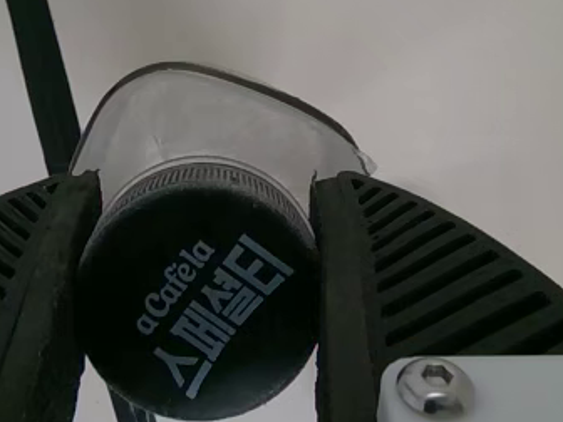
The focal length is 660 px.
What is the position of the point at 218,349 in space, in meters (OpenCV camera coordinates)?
(-0.010, 0.021, 0.104)

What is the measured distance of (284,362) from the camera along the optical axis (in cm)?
10.5

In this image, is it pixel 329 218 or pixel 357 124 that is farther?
pixel 357 124

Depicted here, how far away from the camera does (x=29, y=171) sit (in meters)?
0.306

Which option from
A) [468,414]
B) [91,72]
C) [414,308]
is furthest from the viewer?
[91,72]

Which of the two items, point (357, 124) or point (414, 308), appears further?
point (357, 124)

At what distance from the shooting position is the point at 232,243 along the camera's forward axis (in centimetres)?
9.8

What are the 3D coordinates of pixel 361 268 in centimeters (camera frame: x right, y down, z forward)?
(1.1, 0.8, 9.1)

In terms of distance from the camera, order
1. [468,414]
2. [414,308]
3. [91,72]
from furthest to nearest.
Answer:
[91,72]
[414,308]
[468,414]

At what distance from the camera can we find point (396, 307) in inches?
3.39

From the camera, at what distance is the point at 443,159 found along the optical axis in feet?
1.071

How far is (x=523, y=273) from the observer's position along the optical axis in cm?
8.8

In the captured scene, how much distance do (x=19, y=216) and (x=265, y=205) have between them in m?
0.040

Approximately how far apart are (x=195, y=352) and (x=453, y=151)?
249 millimetres

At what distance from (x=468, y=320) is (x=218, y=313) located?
0.125ft

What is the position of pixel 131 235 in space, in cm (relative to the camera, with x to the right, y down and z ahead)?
(-2.2, 0.3, 9.7)

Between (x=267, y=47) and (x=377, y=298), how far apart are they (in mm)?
241

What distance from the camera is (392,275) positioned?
0.090 meters

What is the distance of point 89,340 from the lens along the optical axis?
0.102m

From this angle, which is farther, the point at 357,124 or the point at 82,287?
the point at 357,124

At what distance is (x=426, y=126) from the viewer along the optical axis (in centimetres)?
32.3

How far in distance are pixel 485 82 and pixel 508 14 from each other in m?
0.036

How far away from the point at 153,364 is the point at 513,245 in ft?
0.884
